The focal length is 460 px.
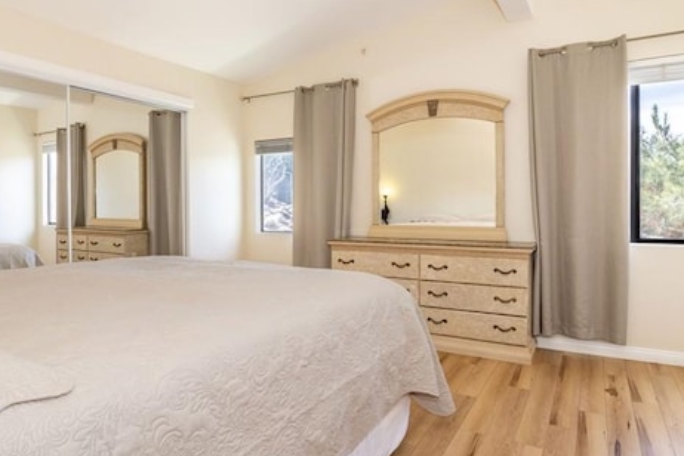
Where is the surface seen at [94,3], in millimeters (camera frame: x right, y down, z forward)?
(-1554, -1406, 2820)

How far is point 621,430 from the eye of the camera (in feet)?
7.48

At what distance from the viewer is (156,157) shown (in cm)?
381

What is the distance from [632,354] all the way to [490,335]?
97 centimetres

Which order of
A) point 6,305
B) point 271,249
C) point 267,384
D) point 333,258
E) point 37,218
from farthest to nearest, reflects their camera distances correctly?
point 271,249 → point 333,258 → point 37,218 → point 6,305 → point 267,384

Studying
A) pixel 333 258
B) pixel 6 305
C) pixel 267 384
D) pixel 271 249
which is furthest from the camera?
pixel 271 249

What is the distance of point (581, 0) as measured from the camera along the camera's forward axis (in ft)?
10.9

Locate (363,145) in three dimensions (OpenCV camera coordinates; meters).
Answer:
(0.19, -0.74, 4.16)

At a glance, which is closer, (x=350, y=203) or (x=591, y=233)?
(x=591, y=233)

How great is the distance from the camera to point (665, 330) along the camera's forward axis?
3.22 m

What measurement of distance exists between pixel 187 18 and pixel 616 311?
3.62 metres

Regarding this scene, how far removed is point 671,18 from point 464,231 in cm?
197

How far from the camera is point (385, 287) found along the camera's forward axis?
2.01 meters

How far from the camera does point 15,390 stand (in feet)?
2.57

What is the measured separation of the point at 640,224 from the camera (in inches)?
131

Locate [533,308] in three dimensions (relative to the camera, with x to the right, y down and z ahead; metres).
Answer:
(1.40, 0.59, 3.46)

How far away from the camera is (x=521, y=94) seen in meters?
3.55

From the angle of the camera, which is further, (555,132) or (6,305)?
(555,132)

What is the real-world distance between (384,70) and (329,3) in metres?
0.83

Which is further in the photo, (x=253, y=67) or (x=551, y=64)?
(x=253, y=67)

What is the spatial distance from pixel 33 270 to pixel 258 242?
260cm

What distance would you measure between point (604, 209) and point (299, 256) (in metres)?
2.50

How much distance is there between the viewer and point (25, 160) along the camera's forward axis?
2.95 m
